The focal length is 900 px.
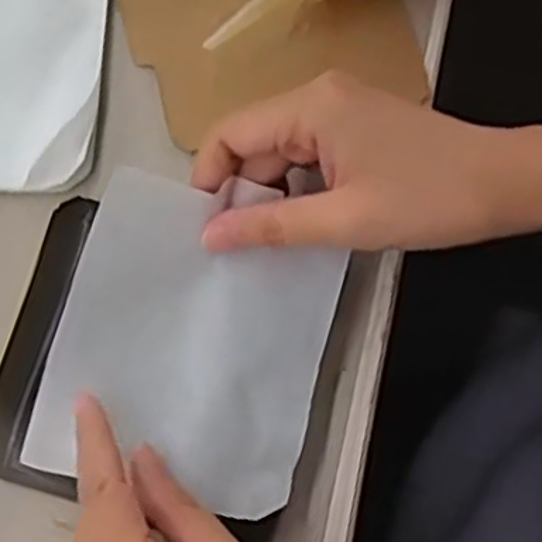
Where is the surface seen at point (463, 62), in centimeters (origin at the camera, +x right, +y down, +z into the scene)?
(14.9, -16.2, 73.5)

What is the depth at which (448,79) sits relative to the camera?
740mm

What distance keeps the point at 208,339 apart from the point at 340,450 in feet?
0.265

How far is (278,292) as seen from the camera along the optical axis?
1.201ft

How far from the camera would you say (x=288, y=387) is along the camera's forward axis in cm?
36.2

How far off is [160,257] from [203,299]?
0.024 meters

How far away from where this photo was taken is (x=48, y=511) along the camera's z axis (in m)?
0.364

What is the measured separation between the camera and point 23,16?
0.425 meters

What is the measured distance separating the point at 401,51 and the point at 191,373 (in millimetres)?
194

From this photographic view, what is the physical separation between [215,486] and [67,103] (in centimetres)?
18.8

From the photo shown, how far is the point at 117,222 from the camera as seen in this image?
1.155ft

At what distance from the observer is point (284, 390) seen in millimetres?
362

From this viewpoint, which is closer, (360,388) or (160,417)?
(160,417)

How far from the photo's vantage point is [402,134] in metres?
0.330

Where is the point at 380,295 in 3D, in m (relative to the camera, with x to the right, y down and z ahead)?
(0.048, 0.012, 0.408)

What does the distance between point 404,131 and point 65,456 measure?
177 millimetres

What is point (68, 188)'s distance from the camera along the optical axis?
0.404m

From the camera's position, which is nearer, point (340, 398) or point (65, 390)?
point (65, 390)

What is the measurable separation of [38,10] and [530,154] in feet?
0.768

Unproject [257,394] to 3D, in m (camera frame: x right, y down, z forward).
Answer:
(-0.006, 0.050, 0.359)
